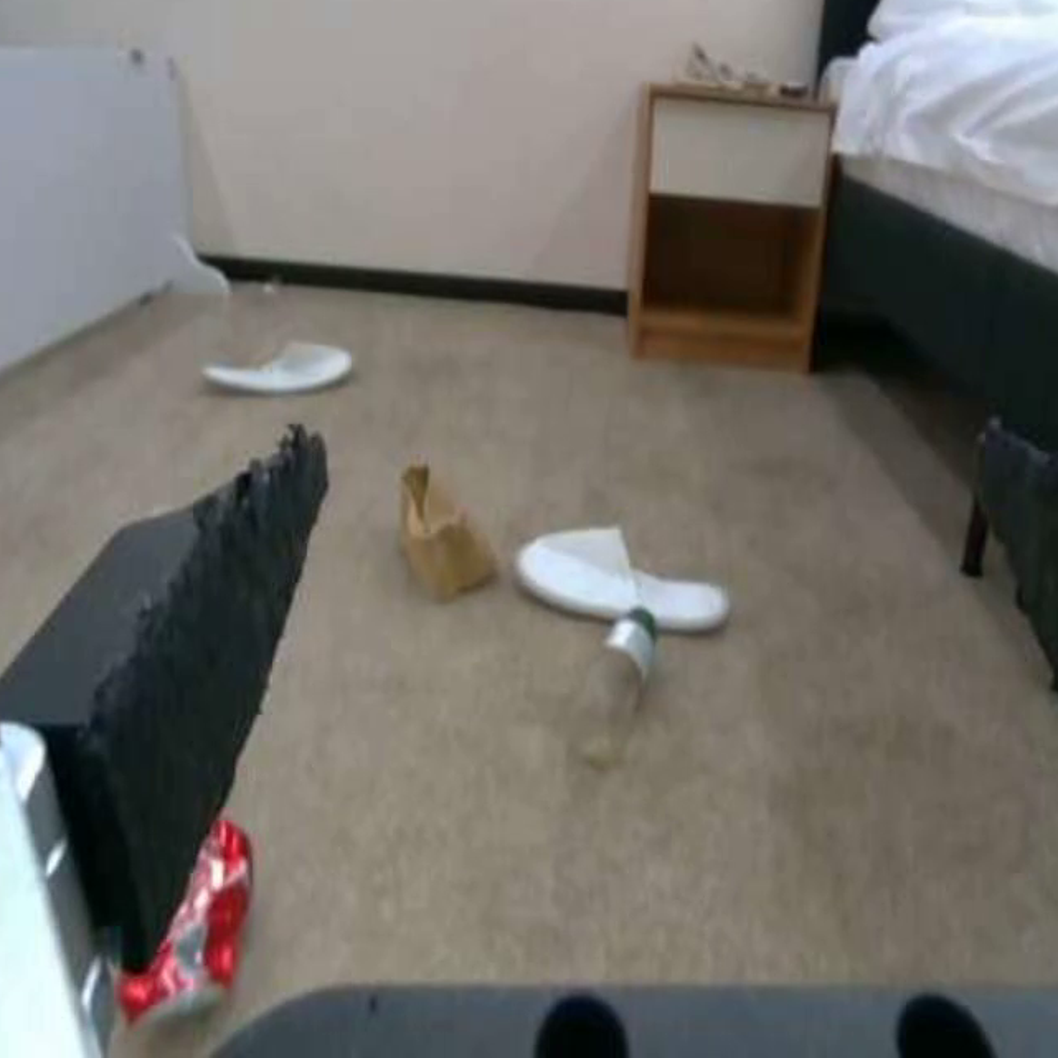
1. Give me the width of the brown paper bag, please. Measure in inches.
A gripper closing on the brown paper bag needs an opening of about 3.3 inches.
